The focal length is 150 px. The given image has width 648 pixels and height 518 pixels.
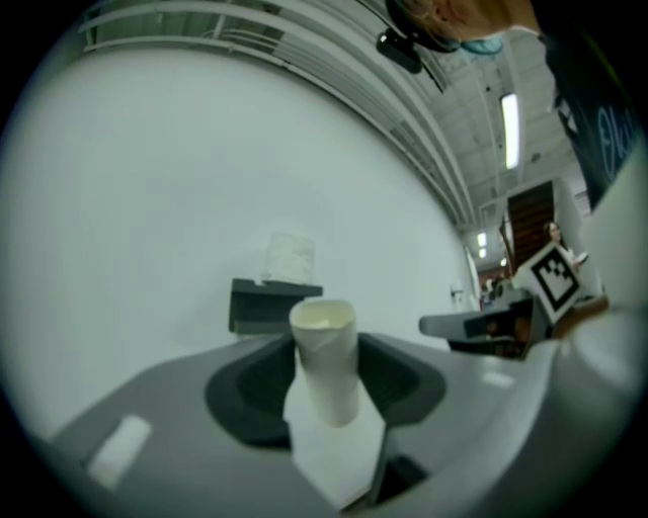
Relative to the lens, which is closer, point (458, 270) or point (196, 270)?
point (196, 270)

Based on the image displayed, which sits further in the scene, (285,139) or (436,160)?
(436,160)

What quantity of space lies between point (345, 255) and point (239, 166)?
1.382 feet

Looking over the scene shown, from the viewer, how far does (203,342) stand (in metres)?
0.222

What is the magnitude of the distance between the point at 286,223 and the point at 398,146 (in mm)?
1529

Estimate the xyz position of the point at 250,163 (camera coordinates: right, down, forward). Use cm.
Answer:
(-22.1, -27.7, 37.9)

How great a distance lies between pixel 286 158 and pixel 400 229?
698 millimetres

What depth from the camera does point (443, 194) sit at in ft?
6.076

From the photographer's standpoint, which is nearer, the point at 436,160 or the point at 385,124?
the point at 385,124

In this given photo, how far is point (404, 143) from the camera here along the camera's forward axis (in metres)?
1.311

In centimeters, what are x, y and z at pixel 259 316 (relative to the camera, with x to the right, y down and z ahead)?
(-14.1, 12.4, 29.7)

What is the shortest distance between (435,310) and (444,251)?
36.90 inches

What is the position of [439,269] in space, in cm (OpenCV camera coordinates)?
(100.2, 10.6, 116.3)

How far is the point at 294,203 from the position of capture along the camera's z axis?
434mm

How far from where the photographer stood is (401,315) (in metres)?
0.612

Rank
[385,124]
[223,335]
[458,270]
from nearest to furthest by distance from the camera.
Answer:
1. [223,335]
2. [385,124]
3. [458,270]

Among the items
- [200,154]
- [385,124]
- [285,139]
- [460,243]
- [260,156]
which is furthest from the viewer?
[460,243]

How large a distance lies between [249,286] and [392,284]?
574 millimetres

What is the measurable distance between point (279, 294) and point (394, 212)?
2.705ft

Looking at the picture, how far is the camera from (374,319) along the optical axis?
0.502 meters

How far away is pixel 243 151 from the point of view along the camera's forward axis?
0.372 m

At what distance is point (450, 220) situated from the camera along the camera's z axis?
2581 mm

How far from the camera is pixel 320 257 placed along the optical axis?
0.440 m
